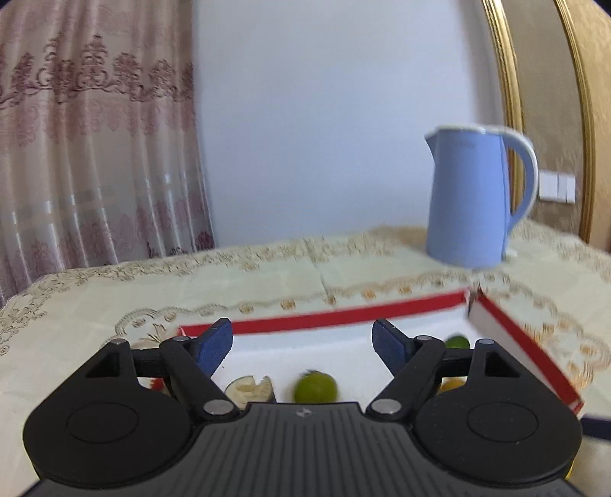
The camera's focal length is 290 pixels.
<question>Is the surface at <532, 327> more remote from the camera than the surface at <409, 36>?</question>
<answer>no</answer>
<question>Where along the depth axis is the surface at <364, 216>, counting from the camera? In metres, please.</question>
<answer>approx. 1.095 m</answer>
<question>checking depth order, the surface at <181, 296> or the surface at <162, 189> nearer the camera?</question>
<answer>the surface at <181, 296></answer>
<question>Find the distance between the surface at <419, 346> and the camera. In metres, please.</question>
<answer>approx. 0.095 m</answer>
